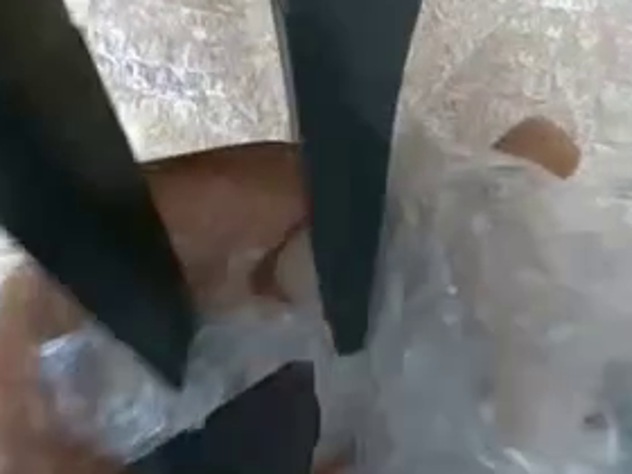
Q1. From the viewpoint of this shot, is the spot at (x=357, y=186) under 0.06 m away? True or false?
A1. False.

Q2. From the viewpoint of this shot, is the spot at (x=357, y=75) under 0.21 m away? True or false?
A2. True.

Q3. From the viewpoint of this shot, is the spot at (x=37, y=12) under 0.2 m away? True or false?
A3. True.

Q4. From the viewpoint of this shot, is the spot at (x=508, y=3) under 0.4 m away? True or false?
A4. True.

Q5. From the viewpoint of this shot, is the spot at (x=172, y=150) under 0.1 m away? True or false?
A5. False.

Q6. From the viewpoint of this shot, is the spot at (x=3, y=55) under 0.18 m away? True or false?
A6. True.

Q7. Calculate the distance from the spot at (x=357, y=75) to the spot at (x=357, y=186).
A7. 0.017 m.

